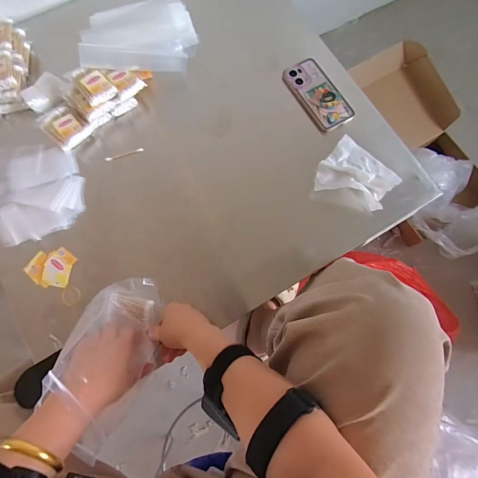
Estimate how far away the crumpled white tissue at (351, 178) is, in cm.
60.7
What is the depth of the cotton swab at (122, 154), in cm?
62.6
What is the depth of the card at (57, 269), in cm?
56.7
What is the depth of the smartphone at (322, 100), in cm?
66.1
